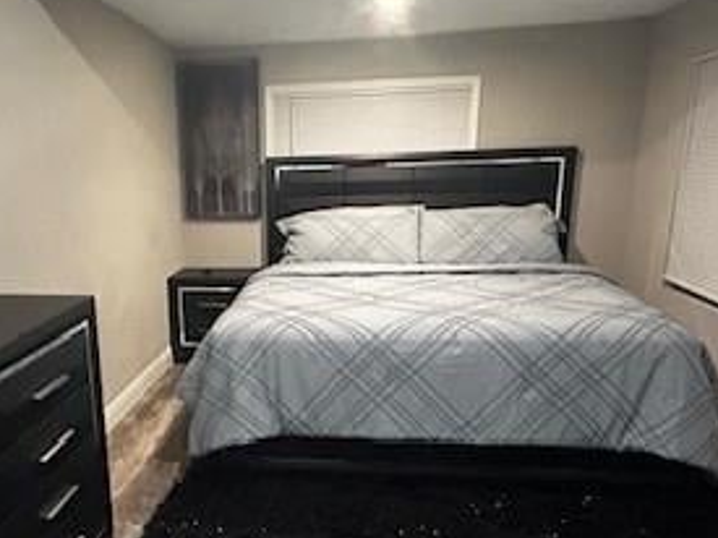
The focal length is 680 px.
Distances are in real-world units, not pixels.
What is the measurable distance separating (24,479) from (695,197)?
3294 millimetres

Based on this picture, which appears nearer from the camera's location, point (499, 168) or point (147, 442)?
point (147, 442)

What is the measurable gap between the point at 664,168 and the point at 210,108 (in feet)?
8.77

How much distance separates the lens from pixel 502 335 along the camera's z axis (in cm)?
267

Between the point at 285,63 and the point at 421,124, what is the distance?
3.10 feet

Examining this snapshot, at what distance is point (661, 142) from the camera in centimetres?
416

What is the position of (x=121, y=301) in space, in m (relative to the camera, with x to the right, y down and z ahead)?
(-1.26, 0.17, 3.40)

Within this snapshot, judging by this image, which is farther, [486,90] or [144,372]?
[486,90]

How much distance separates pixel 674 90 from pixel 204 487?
3167 millimetres

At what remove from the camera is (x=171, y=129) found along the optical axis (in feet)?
14.4

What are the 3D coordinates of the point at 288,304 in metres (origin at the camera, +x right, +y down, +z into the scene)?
(-0.32, 0.16, 2.89)

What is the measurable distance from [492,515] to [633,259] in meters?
2.41

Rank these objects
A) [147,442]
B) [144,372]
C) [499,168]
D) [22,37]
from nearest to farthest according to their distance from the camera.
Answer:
1. [22,37]
2. [147,442]
3. [144,372]
4. [499,168]

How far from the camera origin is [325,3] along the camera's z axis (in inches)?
135

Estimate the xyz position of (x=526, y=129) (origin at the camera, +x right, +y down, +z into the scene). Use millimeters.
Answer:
(941, -814, 4510)

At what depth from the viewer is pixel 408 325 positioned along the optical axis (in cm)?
268

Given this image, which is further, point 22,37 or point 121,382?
point 121,382

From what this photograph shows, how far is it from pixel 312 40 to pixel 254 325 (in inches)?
94.5

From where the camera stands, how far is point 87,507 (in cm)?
190

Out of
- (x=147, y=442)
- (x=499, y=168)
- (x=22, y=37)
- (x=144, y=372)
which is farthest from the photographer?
(x=499, y=168)

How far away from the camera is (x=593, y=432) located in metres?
2.66

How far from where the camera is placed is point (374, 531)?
2.32 m

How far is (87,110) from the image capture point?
2993 millimetres
